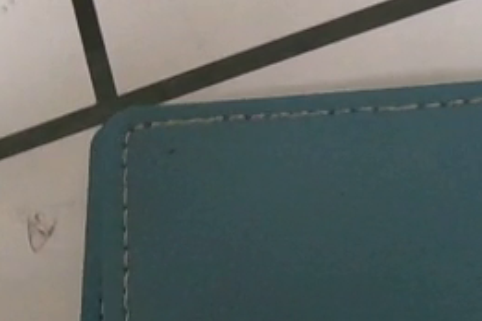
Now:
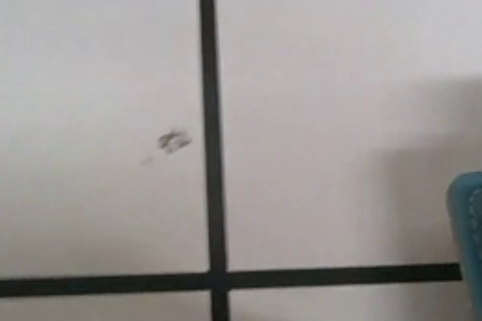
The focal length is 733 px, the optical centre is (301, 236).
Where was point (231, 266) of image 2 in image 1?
[120, 88]
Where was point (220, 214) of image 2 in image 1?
[97, 35]
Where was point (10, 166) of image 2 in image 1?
out of view
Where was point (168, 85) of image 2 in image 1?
out of view
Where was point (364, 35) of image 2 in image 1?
out of view
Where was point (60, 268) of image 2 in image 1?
out of view
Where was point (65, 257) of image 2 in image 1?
out of view
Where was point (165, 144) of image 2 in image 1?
out of view
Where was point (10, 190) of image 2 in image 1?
out of view
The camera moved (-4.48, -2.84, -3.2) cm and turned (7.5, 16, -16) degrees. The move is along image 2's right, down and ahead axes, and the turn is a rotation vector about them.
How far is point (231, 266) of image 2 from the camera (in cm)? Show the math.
Match in image 1: (120, 88)
Lens distortion: small
Without the rotation = (120, 88) rotated by (-7.5, -16, 16) degrees = (-69, 97)
Disparity in x = -69 - 231 = -300 px
Pixels from centre = -69 - 301 = -370 px
Depth = (focal length × move right - pixels from centre × move ahead) / disparity = (733 × (-4.48) - (-370) × (-3.2)) / (-300) = (-3283.84 - 1184) / (-300) = -4467.84 / (-300) = 14.9 cm
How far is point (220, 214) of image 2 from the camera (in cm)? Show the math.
Match in image 1: (97, 35)
Lens distortion: small
Without the rotation = (97, 35) rotated by (-7.5, -16, 16) degrees = (-76, 36)
Disparity in x = -76 - 220 = -296 px
Pixels from centre = -76 - 301 = -377 px
Depth = (focal length × move right - pixels from centre × move ahead) / disparity = (733 × (-4.48) - (-377) × (-3.2)) / (-296) = (-3283.84 - 1206.4) / (-296) = -4490.24 / (-296) = 15.2 cm
